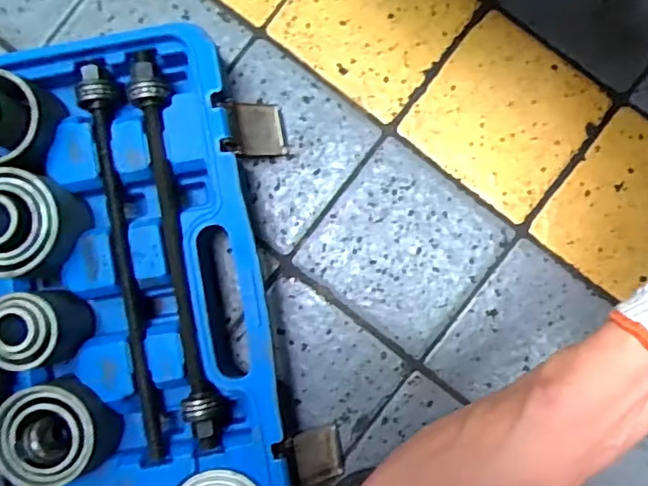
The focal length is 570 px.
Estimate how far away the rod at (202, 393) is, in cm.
49.6
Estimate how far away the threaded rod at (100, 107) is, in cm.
50.4
